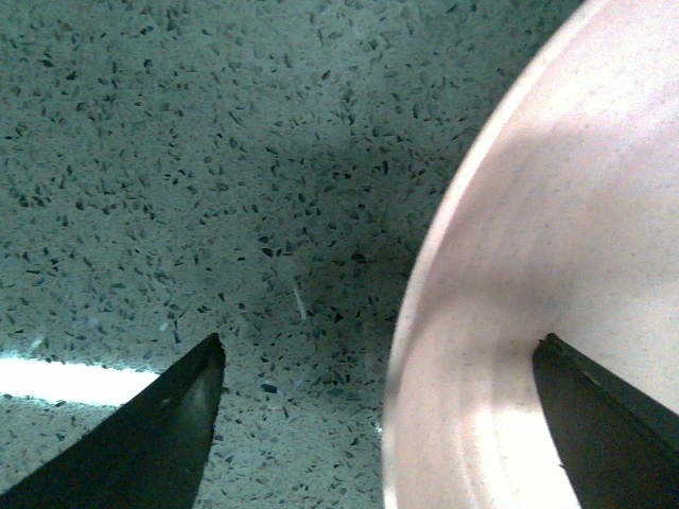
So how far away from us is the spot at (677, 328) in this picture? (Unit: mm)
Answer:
The distance from the camera to the spot at (677, 328) is 103 mm.
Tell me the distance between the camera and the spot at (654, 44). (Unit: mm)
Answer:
The range from the camera to the spot at (654, 44) is 88 mm.
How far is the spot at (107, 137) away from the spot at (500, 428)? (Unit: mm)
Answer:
Between the spot at (107, 137) and the spot at (500, 428), the distance is 122 mm.
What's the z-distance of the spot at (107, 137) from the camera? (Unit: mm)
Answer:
The spot at (107, 137) lies at roughly 104 mm from the camera.
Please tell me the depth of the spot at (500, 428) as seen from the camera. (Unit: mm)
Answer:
Looking through the camera, the spot at (500, 428) is about 107 mm away.
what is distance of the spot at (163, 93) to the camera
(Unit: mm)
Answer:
The scene depth at the spot at (163, 93) is 102 mm.
